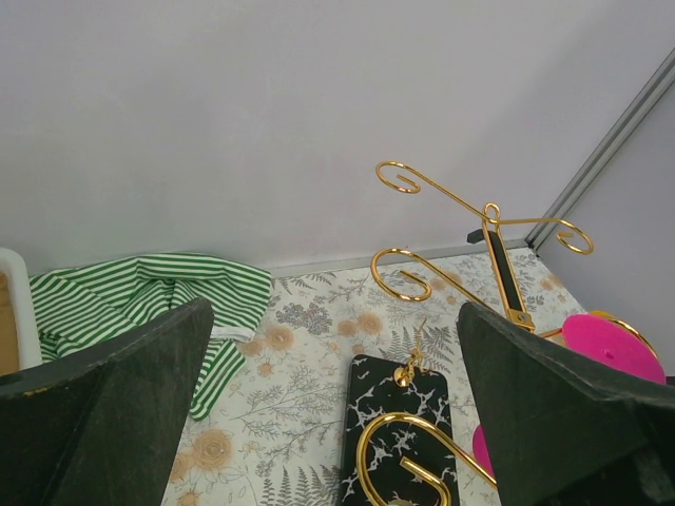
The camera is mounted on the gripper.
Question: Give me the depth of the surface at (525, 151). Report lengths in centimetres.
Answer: The depth is 72.0 cm.

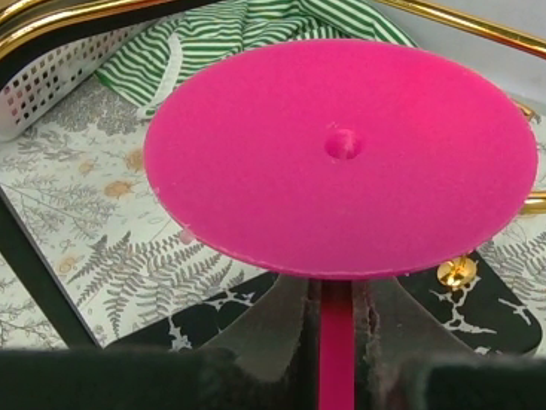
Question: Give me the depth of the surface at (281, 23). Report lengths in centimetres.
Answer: The depth is 62.8 cm.

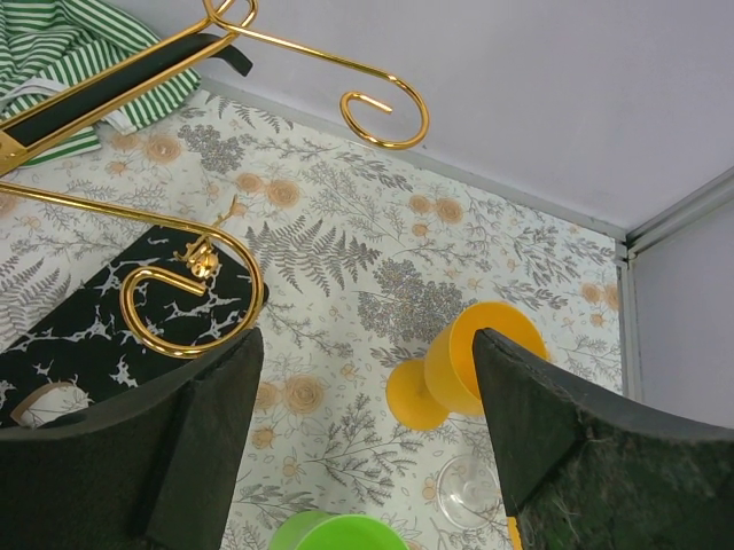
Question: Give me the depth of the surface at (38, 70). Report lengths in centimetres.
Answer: The depth is 48.5 cm.

